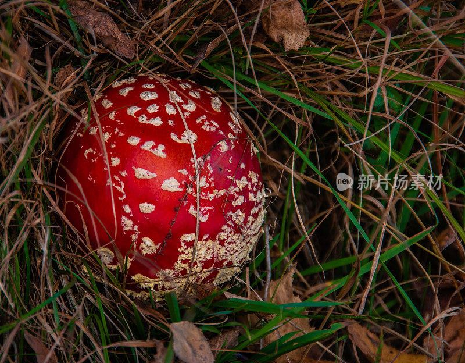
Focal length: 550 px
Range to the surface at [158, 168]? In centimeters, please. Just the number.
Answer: 19.1
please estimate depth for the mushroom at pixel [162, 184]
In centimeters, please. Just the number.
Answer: 19.1
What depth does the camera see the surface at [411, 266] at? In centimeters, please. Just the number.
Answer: 25.1
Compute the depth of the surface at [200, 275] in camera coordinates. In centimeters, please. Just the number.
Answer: 20.5
